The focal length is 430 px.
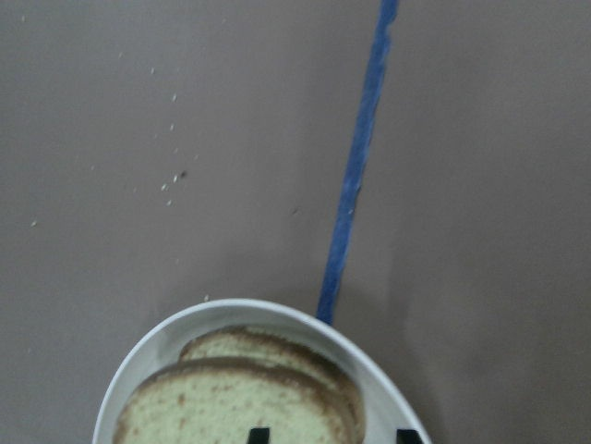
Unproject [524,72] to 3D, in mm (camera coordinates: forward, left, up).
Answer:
(194, -104, 67)

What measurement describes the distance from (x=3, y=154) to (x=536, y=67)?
14.99 inches

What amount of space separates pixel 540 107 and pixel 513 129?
0.56 inches

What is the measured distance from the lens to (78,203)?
30.7cm

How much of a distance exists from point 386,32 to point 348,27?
0.022m

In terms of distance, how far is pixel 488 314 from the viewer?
0.632ft

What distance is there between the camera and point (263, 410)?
18.2cm

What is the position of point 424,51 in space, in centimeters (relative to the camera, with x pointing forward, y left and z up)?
(21.3, -6.4, 8.5)

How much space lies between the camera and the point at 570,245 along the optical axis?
18.2 cm

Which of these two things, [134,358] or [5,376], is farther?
[5,376]

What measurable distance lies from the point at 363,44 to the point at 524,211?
117 mm

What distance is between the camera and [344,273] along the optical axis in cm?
22.1

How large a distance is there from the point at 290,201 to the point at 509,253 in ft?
0.367

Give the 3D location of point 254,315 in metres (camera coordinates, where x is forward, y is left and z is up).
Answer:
(0.215, 0.021, -0.048)

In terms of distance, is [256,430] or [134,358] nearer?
[256,430]

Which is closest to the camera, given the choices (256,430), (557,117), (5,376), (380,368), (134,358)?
(256,430)

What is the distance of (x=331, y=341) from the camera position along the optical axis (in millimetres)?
197

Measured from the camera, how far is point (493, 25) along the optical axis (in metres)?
0.201

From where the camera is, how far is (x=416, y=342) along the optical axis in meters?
0.204

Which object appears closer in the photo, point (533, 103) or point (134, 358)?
point (533, 103)

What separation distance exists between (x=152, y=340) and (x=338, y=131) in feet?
0.498

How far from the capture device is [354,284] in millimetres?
219

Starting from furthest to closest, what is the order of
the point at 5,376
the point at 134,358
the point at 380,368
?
the point at 5,376 → the point at 134,358 → the point at 380,368
